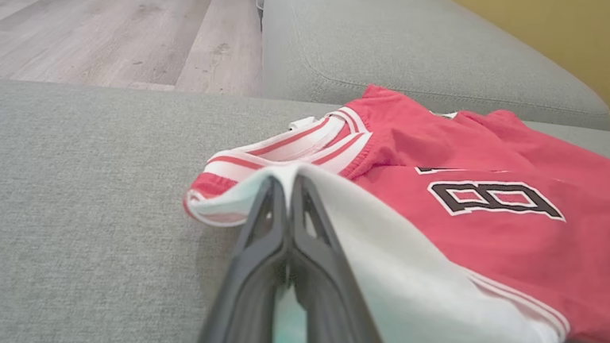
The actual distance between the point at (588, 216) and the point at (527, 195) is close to 4 centimetres.
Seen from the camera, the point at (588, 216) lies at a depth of 23 centimetres.
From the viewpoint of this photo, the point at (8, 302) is 16 centimetres away.
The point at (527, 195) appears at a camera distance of 23 centimetres.
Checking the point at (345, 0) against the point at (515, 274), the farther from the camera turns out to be the point at (345, 0).
